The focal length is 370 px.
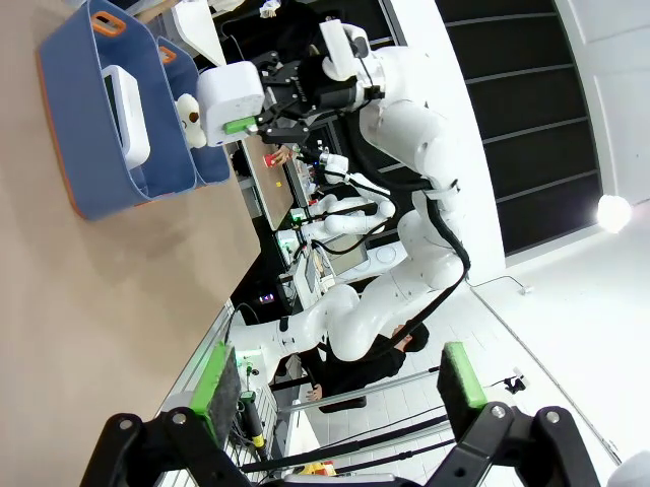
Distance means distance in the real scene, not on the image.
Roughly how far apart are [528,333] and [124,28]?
368.7 centimetres

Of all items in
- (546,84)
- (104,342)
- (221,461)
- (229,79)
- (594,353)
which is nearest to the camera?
(221,461)

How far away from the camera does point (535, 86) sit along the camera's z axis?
152.74 inches

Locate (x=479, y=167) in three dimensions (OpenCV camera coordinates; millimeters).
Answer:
(1957, -1022, 4279)

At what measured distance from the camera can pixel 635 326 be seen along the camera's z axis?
2.36 metres

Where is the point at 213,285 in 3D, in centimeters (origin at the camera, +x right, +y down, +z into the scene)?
(-22.2, 7.3, 71.4)

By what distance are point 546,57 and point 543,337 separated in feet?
11.58

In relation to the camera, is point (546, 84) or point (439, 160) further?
point (546, 84)

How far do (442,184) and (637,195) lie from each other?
191.24 inches

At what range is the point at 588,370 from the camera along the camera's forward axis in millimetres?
2282

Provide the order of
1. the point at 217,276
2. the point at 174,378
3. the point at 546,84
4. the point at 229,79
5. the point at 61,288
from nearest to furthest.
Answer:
the point at 61,288
the point at 229,79
the point at 174,378
the point at 217,276
the point at 546,84

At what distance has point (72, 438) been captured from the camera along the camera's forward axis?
0.25 metres

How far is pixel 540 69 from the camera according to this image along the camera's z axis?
3792 millimetres

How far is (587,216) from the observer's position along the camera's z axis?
169.46 inches

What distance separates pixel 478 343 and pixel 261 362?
2.96 metres

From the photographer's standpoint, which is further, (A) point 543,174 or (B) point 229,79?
(A) point 543,174

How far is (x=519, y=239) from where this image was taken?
14.807ft

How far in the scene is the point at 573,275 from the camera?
3560mm

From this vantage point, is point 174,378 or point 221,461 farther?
point 174,378

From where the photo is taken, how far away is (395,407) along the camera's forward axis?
2.81 metres

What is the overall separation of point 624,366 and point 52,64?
3391mm

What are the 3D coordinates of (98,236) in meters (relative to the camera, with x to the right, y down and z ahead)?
(-0.279, -0.015, 0.395)

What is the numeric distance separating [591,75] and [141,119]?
5.21 metres
